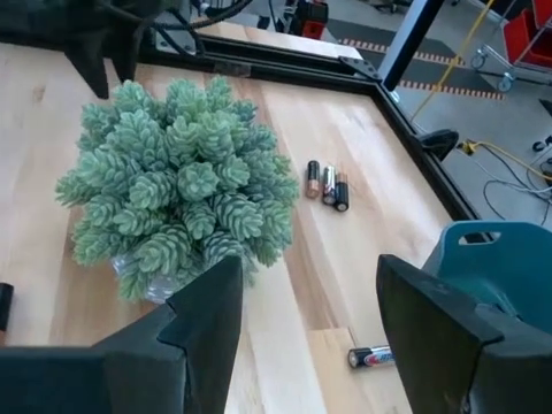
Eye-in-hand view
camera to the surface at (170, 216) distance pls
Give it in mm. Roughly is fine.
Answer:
199 mm
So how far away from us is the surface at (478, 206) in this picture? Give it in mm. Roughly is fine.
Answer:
2048 mm
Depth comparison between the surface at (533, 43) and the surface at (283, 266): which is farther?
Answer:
The surface at (533, 43)
